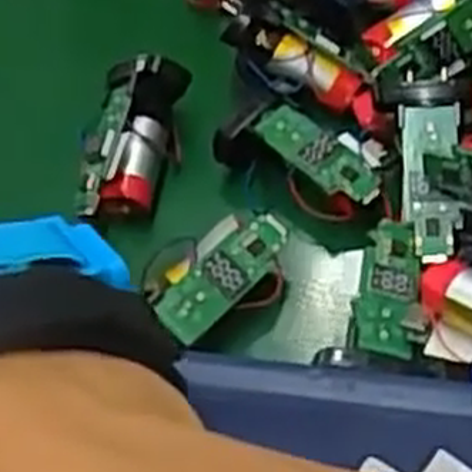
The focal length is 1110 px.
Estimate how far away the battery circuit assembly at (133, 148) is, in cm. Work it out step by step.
Opposite edges: (149, 53), (117, 220)
Actual size ≈ 5.1 cm
Size in pixels = √((149 - 117)² + (220 - 53)²) = 170 px
Depth = focal length × actual size / size in pixels = 1110 × 5.1 / 170 = 33.3 cm
